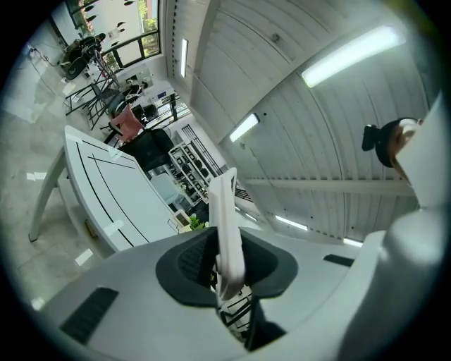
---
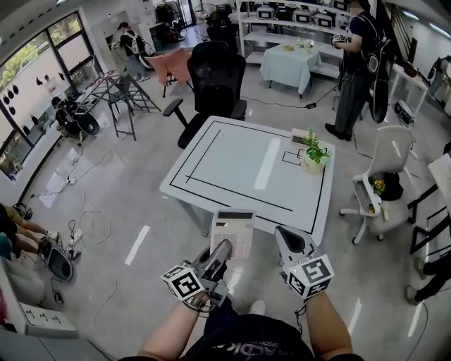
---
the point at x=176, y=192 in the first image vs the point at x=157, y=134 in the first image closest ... point at x=157, y=134 in the first image
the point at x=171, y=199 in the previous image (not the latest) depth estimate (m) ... 2.1
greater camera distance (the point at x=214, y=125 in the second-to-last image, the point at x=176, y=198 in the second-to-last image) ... point at x=214, y=125 in the second-to-last image
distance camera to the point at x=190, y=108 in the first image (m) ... 3.6
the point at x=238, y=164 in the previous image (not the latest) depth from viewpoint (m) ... 4.1
